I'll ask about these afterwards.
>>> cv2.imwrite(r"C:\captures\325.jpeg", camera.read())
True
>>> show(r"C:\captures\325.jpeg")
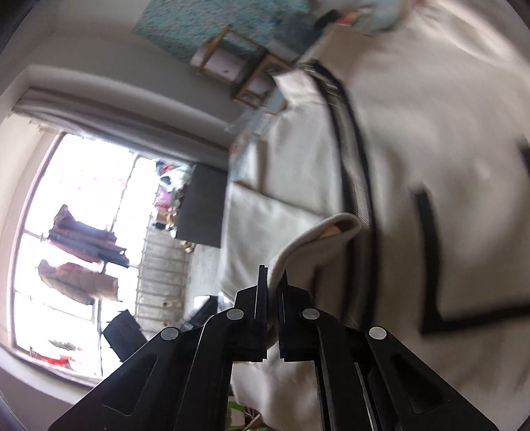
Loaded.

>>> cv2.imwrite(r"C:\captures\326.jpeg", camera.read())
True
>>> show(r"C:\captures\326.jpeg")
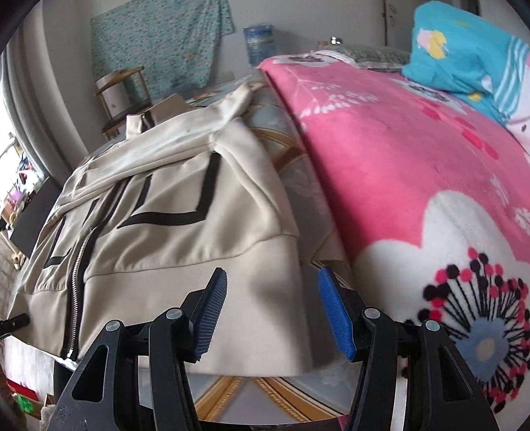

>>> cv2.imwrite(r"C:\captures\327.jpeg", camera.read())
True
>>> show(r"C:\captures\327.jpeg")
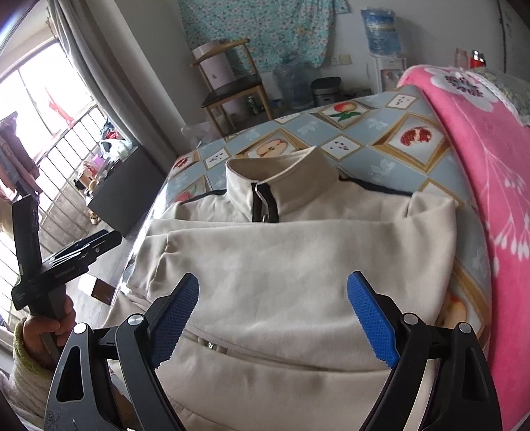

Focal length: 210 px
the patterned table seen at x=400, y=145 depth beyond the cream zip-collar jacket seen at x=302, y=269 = 5.5 cm.
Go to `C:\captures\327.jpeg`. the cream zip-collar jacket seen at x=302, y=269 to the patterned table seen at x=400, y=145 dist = 26.0 cm.
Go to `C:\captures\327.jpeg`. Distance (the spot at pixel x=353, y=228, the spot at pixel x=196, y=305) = 21.9 cm.
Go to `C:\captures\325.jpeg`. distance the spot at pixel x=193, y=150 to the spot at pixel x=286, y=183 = 141.9 cm.
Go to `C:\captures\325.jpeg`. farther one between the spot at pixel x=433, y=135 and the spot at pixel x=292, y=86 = The spot at pixel x=292, y=86.
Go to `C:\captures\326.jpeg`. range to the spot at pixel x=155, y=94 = 154.9 cm.
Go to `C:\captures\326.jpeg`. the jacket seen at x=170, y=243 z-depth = 17.9 cm.
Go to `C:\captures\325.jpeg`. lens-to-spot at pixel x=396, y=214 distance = 15.6 cm.
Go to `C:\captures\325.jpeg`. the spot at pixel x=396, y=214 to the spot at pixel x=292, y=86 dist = 27.2 cm.
